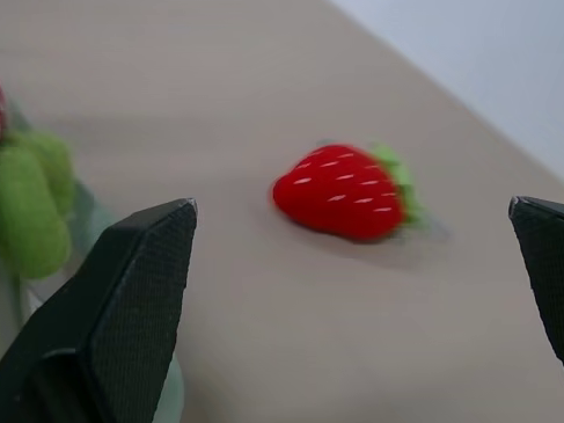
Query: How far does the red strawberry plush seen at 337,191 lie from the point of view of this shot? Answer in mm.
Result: 341mm
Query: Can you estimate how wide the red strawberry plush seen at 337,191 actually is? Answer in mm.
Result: 94mm
